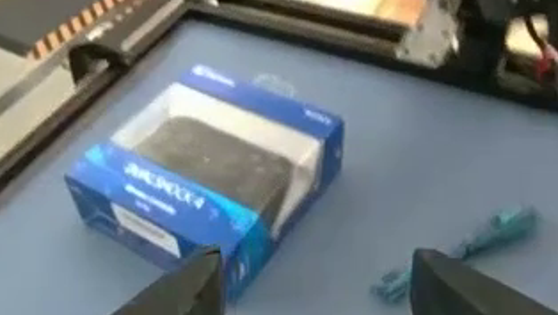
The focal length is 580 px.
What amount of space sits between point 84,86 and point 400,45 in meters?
0.366

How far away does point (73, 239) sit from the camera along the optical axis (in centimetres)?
50.7

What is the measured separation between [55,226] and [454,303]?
0.489m

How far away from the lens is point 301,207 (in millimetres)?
515

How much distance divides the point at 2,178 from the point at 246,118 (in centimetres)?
24.4

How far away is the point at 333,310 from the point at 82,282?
209mm

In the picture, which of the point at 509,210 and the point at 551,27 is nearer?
the point at 551,27

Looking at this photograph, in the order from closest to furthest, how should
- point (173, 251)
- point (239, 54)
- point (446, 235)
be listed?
point (173, 251) < point (446, 235) < point (239, 54)

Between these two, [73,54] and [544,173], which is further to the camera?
[73,54]

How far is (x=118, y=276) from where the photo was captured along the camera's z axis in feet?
1.571

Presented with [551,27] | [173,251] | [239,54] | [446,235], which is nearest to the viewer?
[551,27]

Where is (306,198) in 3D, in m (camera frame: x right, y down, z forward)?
(0.024, 0.037, 0.517)

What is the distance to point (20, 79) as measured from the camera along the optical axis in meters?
2.059

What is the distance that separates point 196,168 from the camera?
490 millimetres

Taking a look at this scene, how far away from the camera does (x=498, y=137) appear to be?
0.592 metres

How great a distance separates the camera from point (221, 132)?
0.524 metres

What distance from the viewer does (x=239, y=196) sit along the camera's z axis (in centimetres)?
46.5

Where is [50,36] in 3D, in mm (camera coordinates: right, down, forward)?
(-892, -470, 2234)

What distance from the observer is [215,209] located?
443 millimetres

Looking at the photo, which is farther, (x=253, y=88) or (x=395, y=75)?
(x=395, y=75)

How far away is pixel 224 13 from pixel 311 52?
131 millimetres

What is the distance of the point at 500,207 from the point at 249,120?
24.2 cm

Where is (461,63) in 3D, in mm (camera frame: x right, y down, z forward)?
(200, -103, 640)
